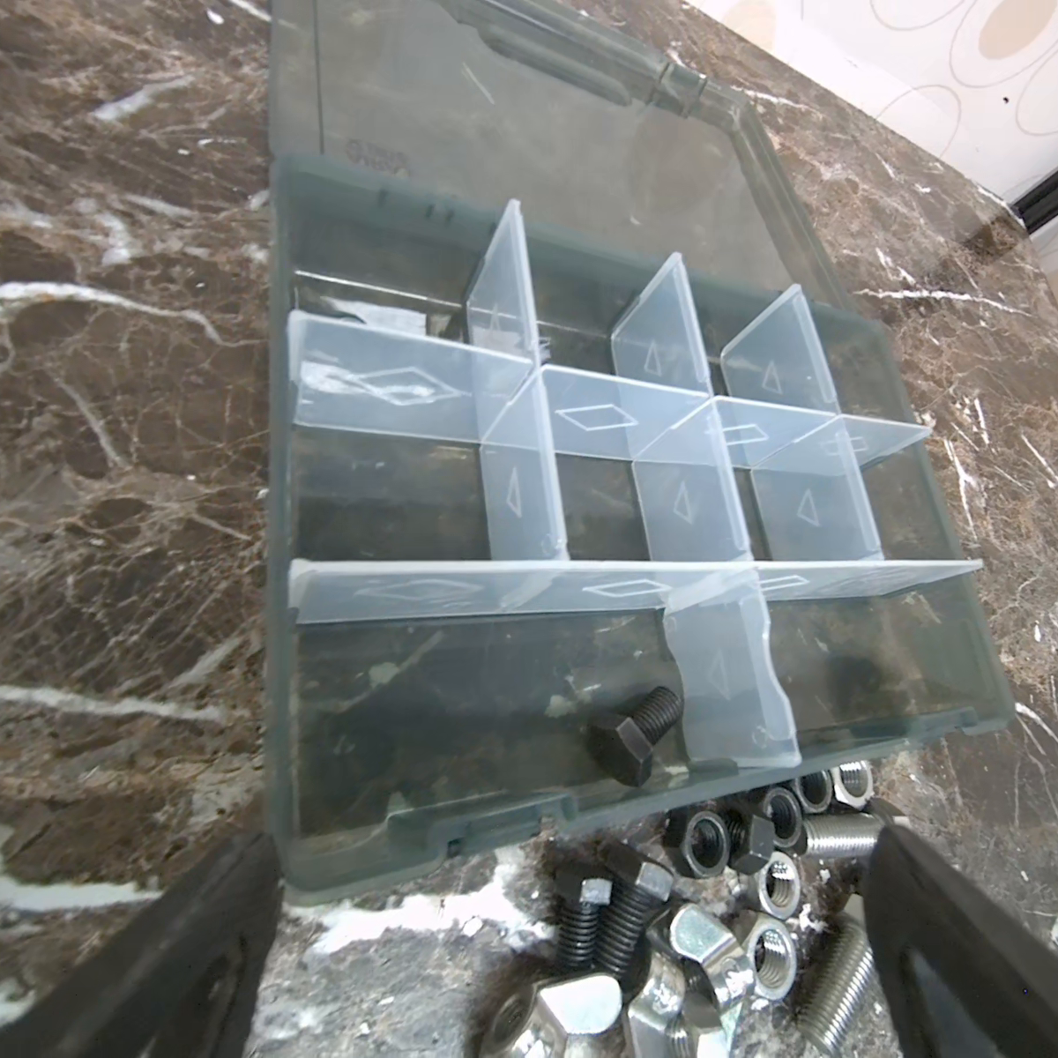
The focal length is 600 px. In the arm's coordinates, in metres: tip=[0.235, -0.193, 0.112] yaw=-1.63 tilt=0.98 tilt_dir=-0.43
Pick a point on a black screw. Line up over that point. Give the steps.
Black screw: at (583, 883)
Spot straight below the gripper: (446, 852)
Offset right in the picture ≈ 0.055 m
Offset up in the picture ≈ -0.012 m
Picture right, in the arm's axes = (cos(yaw), sin(yaw)) = (cos(-1.63), sin(-1.63)) = (-0.059, -0.998)
Picture up, in the arm's axes = (-sin(yaw), cos(yaw)) = (0.998, -0.059)
Move = offset right * picture right + offset up * picture up = 0.055 * (-0.059, -0.998) + (-0.012) * (0.998, -0.059) = (-0.015, -0.054) m
Target = tip + move = (0.235, -0.193) + (-0.015, -0.054) = (0.220, -0.247) m
Distance to move = sqrt((-0.015)^2 + (-0.054)^2) = 0.056 m
Lined up already (within 0.02 m)? 0.056 >= 0.02, so no
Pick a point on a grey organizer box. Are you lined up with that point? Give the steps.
Grey organizer box: at (376, 380)
Spot straight below the gripper: (446, 852)
Offset right in the picture ≈ -0.029 m
Offset up in the picture ≈ 0.124 m
Picture right, in the arm's axes = (cos(yaw), sin(yaw)) = (cos(-1.63), sin(-1.63)) = (-0.059, -0.998)
Picture up, in the arm's axes = (-sin(yaw), cos(yaw)) = (0.998, -0.059)
Move = offset right * picture right + offset up * picture up = -0.029 * (-0.059, -0.998) + 0.124 * (0.998, -0.059) = (0.125, 0.022) m
Target = tip + move = (0.235, -0.193) + (0.125, 0.022) = (0.360, -0.171) m
Distance to move = sqrt(0.125^2 + 0.022^2) = 0.127 m
Lined up (within 0.02 m)? 0.127 >= 0.02, so no
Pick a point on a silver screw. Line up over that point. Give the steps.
Silver screw: at (847, 979)
Spot straight below the gripper: (446, 852)
Offset right in the picture ≈ 0.166 m
Offset up in the picture ≈ -0.046 m
Picture right, in the arm's axes = (cos(yaw), sin(yaw)) = (cos(-1.63), sin(-1.63)) = (-0.059, -0.998)
Picture up, in the arm's axes = (-sin(yaw), cos(yaw)) = (0.998, -0.059)
Move = offset right * picture right + offset up * picture up = 0.166 * (-0.059, -0.998) + (-0.046) * (0.998, -0.059) = (-0.056, -0.163) m
Target = tip + move = (0.235, -0.193) + (-0.056, -0.163) = (0.179, -0.356) m
Distance to move = sqrt((-0.056)^2 + (-0.163)^2) = 0.172 m
Lined up already (within 0.02 m)? 0.172 >= 0.02, so no
